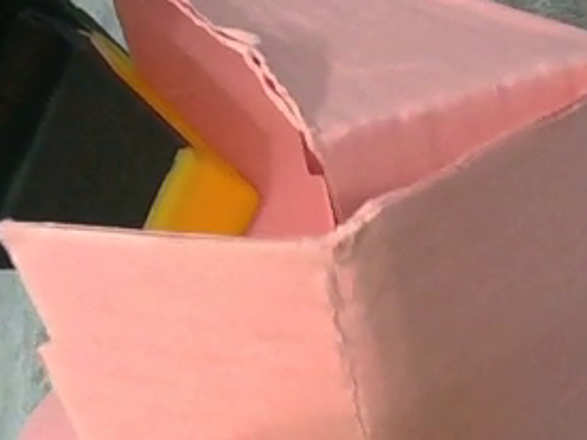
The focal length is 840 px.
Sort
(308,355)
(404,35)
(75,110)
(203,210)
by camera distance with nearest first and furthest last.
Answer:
(308,355), (404,35), (75,110), (203,210)

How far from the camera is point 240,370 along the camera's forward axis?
8.3cm

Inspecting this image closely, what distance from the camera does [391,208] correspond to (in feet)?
0.242

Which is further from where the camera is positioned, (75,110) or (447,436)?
(75,110)

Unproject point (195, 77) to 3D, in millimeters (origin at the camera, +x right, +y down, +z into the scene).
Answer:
(-23, -35, 211)

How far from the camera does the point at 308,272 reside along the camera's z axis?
73 millimetres

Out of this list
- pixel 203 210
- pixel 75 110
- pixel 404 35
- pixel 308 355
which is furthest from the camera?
pixel 203 210

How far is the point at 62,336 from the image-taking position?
3.84 inches

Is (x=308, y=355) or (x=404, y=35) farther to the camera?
(x=404, y=35)

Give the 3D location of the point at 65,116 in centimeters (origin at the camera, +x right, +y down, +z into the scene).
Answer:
(-5.1, -2.4, 20.0)

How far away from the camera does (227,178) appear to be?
221 millimetres

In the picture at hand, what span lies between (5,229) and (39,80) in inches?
4.34

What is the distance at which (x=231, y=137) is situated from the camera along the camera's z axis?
223 millimetres

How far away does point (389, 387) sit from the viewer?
0.254 ft

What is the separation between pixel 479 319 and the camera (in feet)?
0.275

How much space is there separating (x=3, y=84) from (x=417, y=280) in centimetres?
14.6

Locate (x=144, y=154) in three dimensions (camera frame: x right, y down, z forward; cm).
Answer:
(-3.5, -1.5, 20.7)

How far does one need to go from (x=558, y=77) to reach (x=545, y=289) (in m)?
0.023

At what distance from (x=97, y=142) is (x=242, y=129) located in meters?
0.037

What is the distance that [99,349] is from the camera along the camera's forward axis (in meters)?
0.095

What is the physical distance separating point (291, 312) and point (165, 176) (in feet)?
0.455
